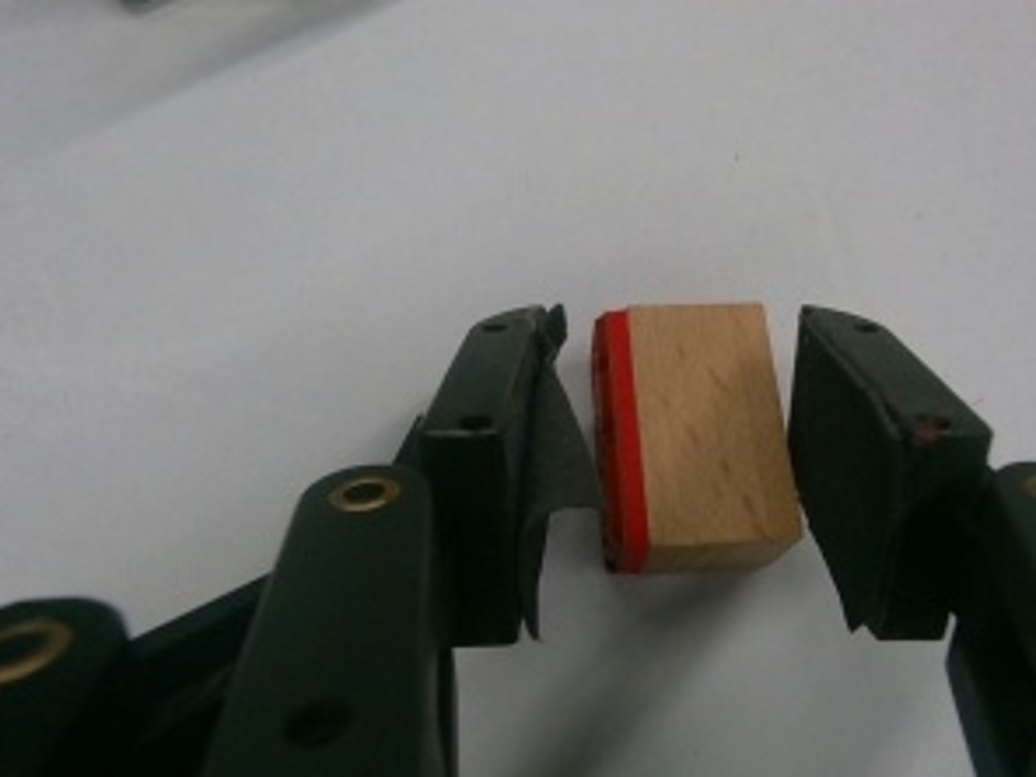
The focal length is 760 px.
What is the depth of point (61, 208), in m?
0.12
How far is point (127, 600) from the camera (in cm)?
9.9
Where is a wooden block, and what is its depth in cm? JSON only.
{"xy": [691, 446], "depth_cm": 9.5}
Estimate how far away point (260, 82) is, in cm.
13.7
